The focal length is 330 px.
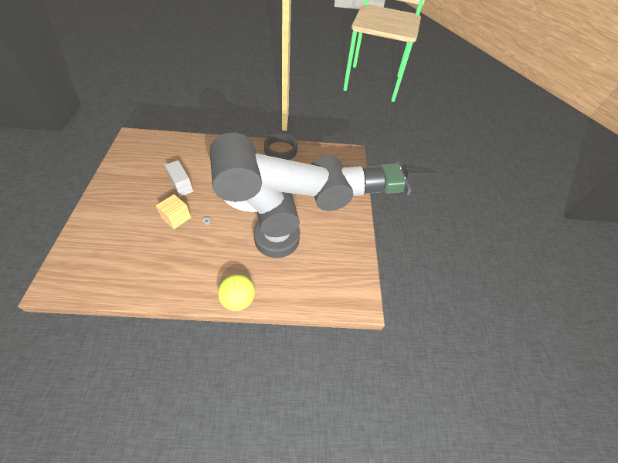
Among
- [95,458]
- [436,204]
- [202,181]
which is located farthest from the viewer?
[436,204]

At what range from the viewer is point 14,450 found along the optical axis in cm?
110.7

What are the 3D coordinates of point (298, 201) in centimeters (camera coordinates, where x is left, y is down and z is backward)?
(2.7, -7.9, -84.7)

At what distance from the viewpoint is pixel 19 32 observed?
170.1cm

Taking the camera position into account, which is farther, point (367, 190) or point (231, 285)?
point (367, 190)

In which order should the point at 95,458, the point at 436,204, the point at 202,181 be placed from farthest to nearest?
the point at 436,204, the point at 95,458, the point at 202,181

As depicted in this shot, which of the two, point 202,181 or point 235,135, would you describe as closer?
point 235,135

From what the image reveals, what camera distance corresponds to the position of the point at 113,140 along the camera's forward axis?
203.3 centimetres

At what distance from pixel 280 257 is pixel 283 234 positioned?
0.075 metres

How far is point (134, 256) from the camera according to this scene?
0.719 metres

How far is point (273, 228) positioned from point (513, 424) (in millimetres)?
1293

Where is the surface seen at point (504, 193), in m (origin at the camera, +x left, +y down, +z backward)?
(-1.202, -0.235, -2.002)

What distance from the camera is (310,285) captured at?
0.709 m

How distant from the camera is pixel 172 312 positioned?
652 millimetres

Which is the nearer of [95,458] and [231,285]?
[231,285]

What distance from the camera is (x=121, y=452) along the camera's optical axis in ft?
3.689

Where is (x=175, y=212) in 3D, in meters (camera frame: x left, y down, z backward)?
(0.302, -0.043, -0.740)

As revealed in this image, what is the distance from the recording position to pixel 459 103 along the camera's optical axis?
2.555 meters

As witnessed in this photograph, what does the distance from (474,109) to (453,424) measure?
2.223 m

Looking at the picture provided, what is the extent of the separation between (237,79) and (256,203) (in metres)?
2.270

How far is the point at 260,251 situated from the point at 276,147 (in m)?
0.367

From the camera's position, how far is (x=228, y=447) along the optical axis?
1.155 m

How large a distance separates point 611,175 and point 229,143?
2000 millimetres
